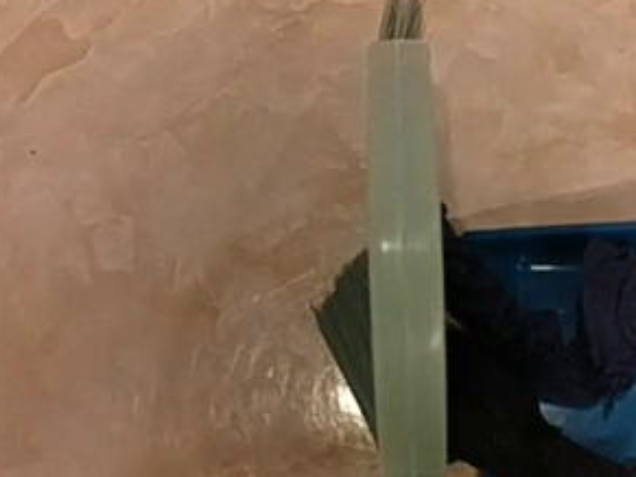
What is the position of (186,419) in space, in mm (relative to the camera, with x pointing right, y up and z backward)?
(-37, -49, -207)

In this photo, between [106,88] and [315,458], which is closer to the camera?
[315,458]

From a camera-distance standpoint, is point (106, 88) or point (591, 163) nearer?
point (591, 163)

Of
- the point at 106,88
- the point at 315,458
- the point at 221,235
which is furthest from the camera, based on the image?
the point at 106,88

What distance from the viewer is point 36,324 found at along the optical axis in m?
0.223

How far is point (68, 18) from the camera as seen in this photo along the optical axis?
0.834 ft

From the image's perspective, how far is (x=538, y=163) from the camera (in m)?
0.213

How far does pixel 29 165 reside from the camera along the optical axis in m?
0.239

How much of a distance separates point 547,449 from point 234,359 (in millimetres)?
87

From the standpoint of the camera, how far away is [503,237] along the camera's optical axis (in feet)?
0.641

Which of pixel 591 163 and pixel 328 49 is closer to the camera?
pixel 591 163

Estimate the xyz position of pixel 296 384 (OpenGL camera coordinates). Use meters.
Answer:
(-0.006, -0.039, -0.205)

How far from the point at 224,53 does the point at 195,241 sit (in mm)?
62

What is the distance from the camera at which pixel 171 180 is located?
0.751 feet

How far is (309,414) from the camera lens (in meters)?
0.202

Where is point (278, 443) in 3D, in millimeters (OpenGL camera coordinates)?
(-11, -54, -201)

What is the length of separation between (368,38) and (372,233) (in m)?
0.143

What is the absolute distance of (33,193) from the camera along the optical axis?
0.774 feet

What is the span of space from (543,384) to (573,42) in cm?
10.6

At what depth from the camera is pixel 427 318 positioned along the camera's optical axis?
0.099m

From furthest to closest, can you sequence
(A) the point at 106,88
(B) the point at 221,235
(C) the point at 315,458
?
(A) the point at 106,88
(B) the point at 221,235
(C) the point at 315,458

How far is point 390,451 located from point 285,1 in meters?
0.175

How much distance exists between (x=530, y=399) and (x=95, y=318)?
12.5 cm
